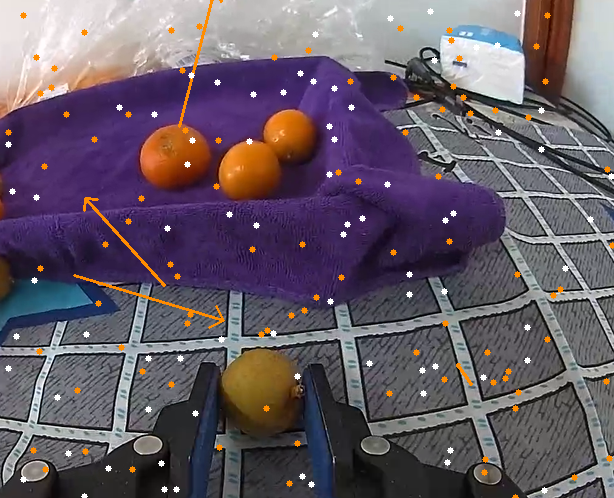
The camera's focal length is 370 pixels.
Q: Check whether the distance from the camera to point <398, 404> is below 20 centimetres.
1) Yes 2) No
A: 1)
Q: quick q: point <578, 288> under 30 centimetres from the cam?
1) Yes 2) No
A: 1)
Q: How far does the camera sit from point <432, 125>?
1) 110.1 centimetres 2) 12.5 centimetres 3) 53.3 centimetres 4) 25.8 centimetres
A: 4)
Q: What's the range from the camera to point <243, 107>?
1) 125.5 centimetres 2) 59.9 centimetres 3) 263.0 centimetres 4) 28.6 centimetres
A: 4)
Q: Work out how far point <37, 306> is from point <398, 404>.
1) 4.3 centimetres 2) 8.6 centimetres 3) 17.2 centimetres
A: 3)
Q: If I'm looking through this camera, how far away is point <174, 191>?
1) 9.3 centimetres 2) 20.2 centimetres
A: 2)
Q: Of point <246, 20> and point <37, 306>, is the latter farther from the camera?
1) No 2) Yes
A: 1)
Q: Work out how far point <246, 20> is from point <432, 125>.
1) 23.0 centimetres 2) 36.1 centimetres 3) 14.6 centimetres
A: 1)
